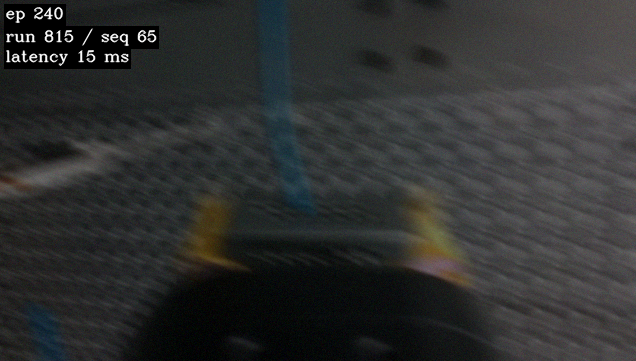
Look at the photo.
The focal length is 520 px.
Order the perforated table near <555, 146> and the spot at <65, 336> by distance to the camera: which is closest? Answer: The perforated table near <555, 146> is in front.
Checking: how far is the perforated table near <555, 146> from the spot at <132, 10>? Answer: Approximately 11.1 inches.
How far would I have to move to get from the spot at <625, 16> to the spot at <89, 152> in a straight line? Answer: The distance is about 10.5 inches.
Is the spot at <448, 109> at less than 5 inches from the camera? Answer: no
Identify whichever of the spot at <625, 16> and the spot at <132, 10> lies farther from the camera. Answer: The spot at <132, 10> is the more distant one.
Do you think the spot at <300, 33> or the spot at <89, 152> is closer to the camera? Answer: The spot at <89, 152> is closest.
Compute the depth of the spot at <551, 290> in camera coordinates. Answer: It's 11.9 inches away.
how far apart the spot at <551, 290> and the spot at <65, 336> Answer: ~15.5 inches
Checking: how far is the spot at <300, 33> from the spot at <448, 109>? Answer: Best guess: 3.9 inches.
